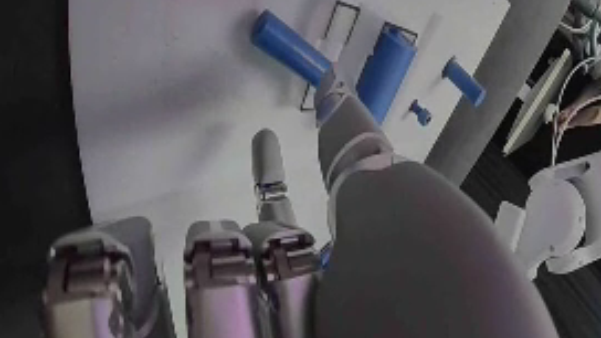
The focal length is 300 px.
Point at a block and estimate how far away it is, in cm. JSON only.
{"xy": [385, 67], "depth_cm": 17.7}
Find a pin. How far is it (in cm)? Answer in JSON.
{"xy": [292, 45], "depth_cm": 13.7}
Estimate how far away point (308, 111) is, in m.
0.179
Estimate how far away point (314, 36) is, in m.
0.161
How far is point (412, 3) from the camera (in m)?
0.196
